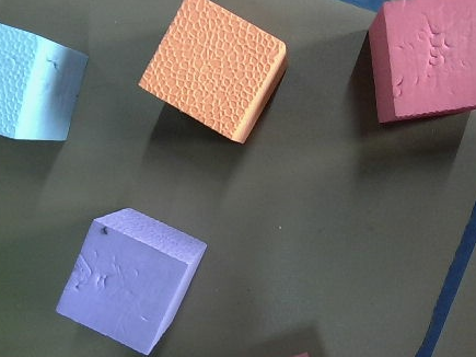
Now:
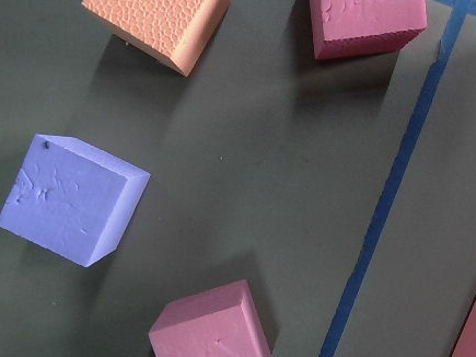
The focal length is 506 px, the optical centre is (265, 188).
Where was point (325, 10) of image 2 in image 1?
[396, 84]
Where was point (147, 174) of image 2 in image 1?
[203, 246]
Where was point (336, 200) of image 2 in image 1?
[402, 271]
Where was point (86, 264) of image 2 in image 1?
[147, 352]
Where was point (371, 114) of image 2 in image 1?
[440, 179]
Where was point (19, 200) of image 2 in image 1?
[78, 287]
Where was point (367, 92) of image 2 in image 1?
[435, 156]
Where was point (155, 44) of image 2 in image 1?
[216, 125]
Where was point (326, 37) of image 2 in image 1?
[397, 113]
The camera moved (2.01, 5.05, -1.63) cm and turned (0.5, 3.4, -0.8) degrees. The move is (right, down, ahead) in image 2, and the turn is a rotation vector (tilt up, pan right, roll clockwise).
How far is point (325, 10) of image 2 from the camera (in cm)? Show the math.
Same point in image 1: (396, 84)
Lens distortion: small
Corrected for the turn = (396, 84) rotated by (-0.5, -3.4, 0.8) degrees = (366, 92)
Disparity in y = 92 - 10 = 82 px
Pixels from centre = 92 - 188 = -96 px
Depth = (focal length · move down - pixels from centre · move ahead) / disparity = (506 · 5.05 - (-96) · (-1.63)) / 82 = (2555.3 - 156.48) / 82 = 2398.82 / 82 = 29.3 cm
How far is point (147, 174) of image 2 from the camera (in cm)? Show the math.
Same point in image 1: (203, 246)
Lens distortion: small
Corrected for the turn = (203, 246) rotated by (-0.5, -3.4, 0.8) degrees = (171, 250)
Disparity in y = 250 - 174 = 76 px
Pixels from centre = 250 - 188 = 62 px
Depth = (focal length · move down - pixels from centre · move ahead) / disparity = (506 · 5.05 - 62 · (-1.63)) / 76 = (2555.3 - (-101.06)) / 76 = 2656.36 / 76 = 35.0 cm
